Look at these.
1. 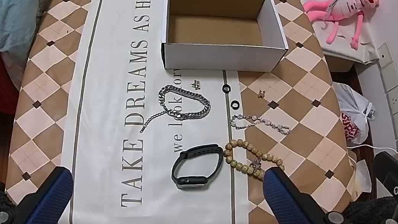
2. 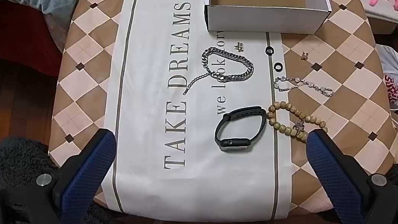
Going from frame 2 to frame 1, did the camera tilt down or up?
Up.
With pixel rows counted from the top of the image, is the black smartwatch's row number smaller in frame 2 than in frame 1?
Yes.
